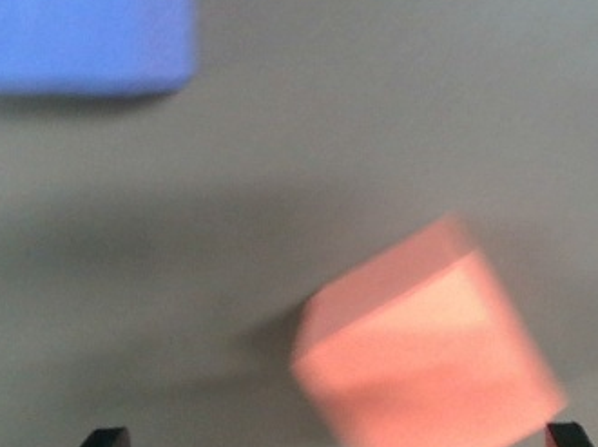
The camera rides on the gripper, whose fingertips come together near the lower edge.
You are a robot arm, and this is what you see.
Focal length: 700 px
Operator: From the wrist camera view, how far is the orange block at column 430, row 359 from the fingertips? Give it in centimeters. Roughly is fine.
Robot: 5 cm
